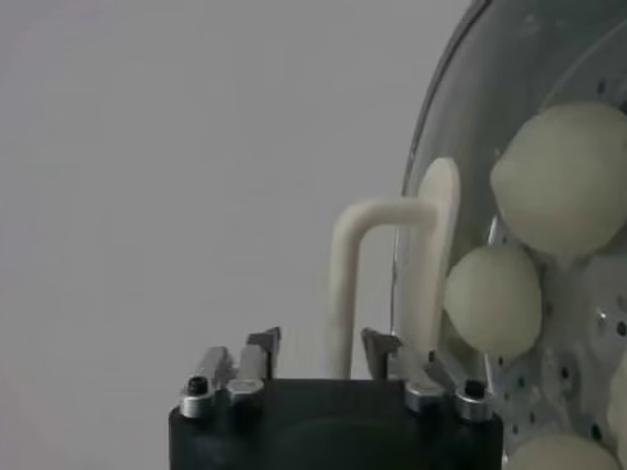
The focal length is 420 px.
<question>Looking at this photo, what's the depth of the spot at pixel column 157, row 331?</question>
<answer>Roughly 53 centimeters.</answer>
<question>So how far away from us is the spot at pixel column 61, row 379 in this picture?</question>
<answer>Roughly 53 centimeters.</answer>
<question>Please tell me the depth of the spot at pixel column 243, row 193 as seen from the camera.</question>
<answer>Roughly 50 centimeters.</answer>
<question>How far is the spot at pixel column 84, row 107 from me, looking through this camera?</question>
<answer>Roughly 49 centimeters.</answer>
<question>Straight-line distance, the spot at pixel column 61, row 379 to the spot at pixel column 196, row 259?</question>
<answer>Roughly 24 centimeters.</answer>
